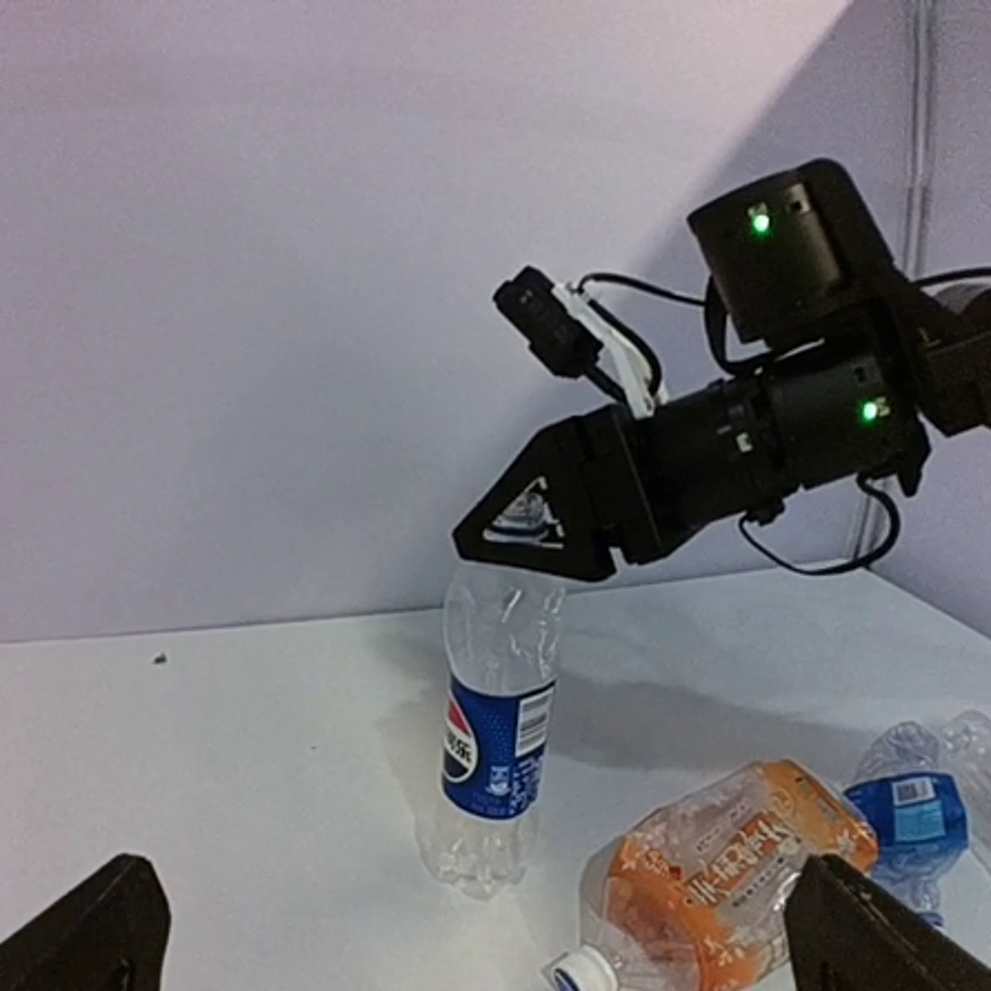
Q: How far would my fingertips travel in a straight line to get to the white cap seen at (x=581, y=976) in cm? Just the number.
A: 29.1
Q: If the end effector should aim straight at the orange bottle seen at (x=685, y=927), what in-plane move is needed in cm?
A: right 10.6, then down 24.1
Q: how far ahead of the gripper tips is the orange bottle seen at (x=685, y=927) along its axis
[cm] Just the number.
A: 15.8
